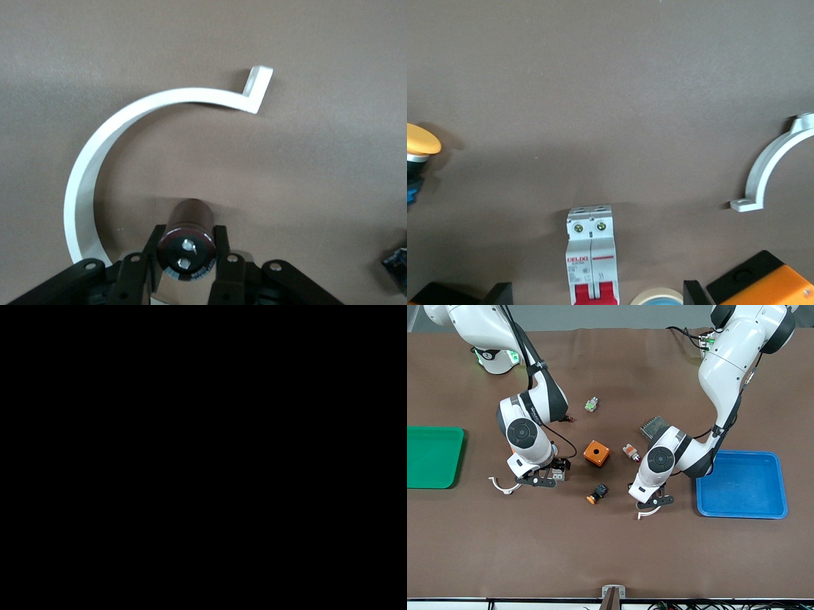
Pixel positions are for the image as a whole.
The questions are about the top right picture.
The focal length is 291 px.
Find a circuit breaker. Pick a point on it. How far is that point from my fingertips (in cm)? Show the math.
Where the fingertips would meet: at (598, 286), depth: about 16.4 cm
Circuit breaker: at (592, 255), depth: about 20.4 cm
Forward = object depth - fingertip depth = 20.4 - 16.4 = 4.0 cm
Right of the fingertips: about -0.7 cm
Down from the fingertips: about -0.8 cm
Total distance = sqrt(forward^2 + right^2 + down^2) = sqrt(4.0^2 + (-0.7)^2 + (-0.8)^2) = 4.1 cm
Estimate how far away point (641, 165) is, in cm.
25.7
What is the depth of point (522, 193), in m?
0.26
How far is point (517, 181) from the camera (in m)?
0.26
